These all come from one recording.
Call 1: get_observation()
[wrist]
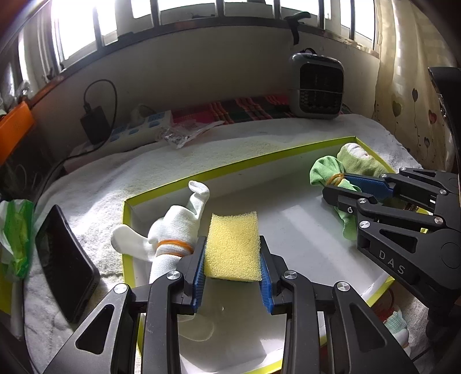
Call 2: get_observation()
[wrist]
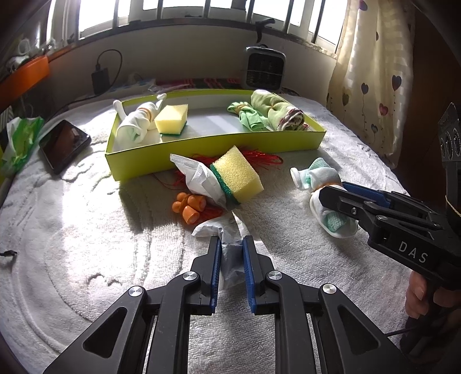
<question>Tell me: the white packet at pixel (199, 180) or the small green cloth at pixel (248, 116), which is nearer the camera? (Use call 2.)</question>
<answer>The white packet is closer.</answer>
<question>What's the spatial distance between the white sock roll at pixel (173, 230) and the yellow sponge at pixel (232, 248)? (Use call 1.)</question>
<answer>Just about 4.2 centimeters.</answer>
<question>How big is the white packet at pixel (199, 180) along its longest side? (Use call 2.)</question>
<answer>I'd put the white packet at pixel (199, 180) at 4.9 centimeters.</answer>
